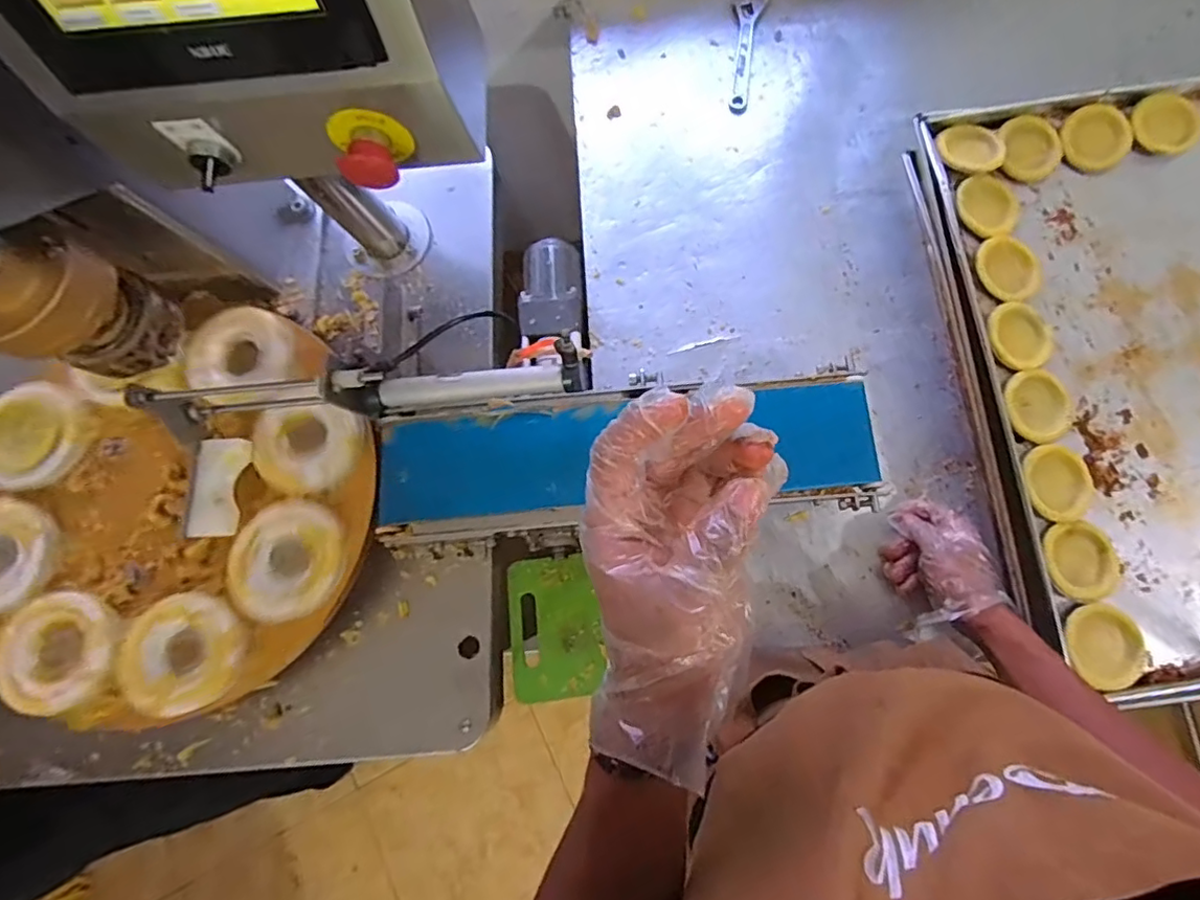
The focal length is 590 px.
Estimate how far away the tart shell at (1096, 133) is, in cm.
65.0
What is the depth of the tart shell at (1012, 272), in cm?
62.2
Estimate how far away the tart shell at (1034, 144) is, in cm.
65.3
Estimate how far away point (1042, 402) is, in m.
0.581
